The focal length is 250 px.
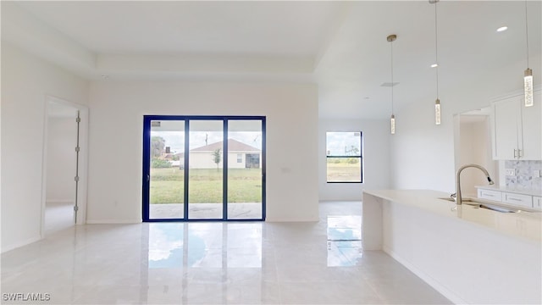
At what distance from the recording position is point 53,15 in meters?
3.34

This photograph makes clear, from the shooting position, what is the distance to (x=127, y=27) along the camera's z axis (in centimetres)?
361

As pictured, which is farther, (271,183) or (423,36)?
(271,183)

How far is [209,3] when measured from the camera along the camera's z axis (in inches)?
121

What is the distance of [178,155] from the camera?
17.4 ft

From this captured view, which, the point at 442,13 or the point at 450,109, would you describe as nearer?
the point at 442,13

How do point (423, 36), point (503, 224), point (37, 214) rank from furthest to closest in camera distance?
point (37, 214)
point (423, 36)
point (503, 224)

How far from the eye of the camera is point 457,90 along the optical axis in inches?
211

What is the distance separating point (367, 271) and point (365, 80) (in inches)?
141

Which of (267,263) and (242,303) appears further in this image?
(267,263)

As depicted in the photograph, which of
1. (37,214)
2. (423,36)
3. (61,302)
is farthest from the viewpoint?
(37,214)

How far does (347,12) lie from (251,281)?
3.12m

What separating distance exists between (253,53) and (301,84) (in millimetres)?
1239

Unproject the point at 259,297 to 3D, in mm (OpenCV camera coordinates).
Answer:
(-105, 1339, 2348)

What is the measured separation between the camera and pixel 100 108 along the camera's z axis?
16.8ft

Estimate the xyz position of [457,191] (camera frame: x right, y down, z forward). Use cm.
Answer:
(181, 38, 246)

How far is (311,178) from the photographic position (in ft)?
17.2

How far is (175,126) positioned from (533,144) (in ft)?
19.7

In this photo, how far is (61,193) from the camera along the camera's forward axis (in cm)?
758

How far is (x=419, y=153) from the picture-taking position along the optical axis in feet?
22.6

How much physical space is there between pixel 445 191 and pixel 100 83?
784cm

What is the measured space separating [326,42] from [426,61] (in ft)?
5.52

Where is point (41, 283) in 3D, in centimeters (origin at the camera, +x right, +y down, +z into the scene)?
(-233, 133, 258)
